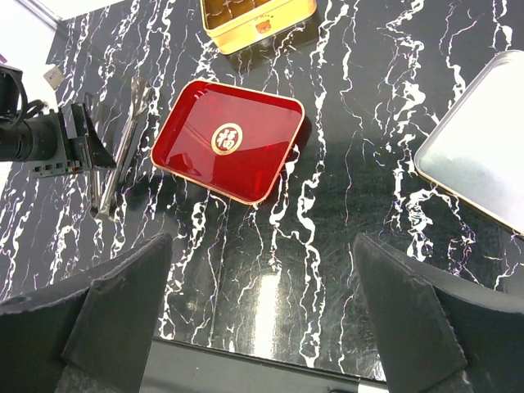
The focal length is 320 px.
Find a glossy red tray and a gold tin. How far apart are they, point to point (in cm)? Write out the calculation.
Glossy red tray: pixel (226, 138), depth ~ 51.3 cm
Gold tin: pixel (235, 24), depth ~ 51.1 cm
Gap across the image ~ 18.5 cm
Depth gap = 51.3 - 51.1 = 0.2 cm
Total distance = sqrt(gap across the image**2 + depth gap**2) = sqrt(18.5**2 + 0.2**2) = 18.5 cm
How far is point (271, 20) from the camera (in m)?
0.517
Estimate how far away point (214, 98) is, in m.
0.546
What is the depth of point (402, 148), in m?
0.406
